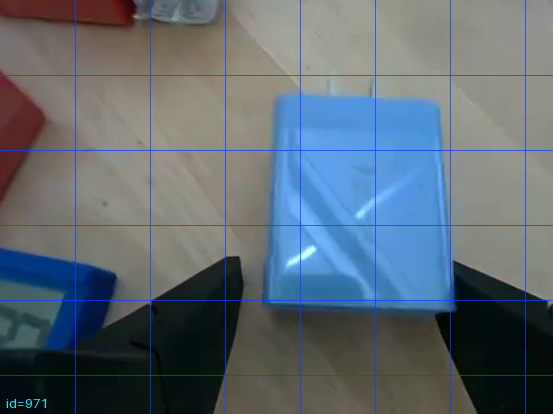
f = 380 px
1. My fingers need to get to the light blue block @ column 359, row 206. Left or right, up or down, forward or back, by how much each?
0.4 centimeters right, then 2.5 centimeters up, then 1.5 centimeters back
